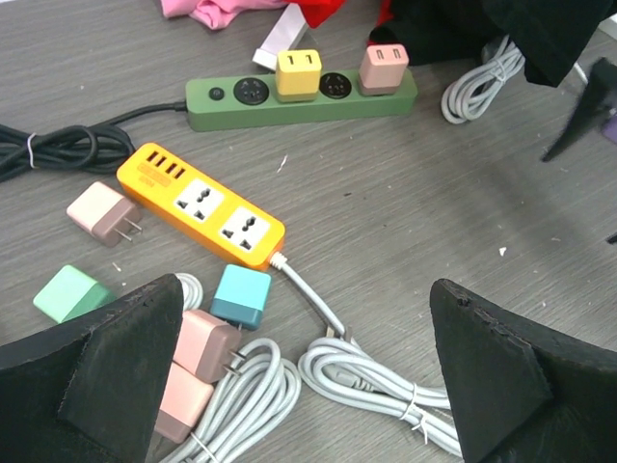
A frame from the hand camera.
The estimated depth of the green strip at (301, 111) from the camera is 43.7 centimetres.
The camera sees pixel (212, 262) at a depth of 37.8 centimetres.
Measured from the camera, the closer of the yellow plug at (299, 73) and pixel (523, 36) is pixel (523, 36).
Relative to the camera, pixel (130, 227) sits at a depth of 38.0 centimetres.
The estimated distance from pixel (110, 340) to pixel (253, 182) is 33.1 centimetres.
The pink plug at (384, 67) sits 40.6 centimetres from the camera.
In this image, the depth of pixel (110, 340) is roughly 9.5 centimetres.
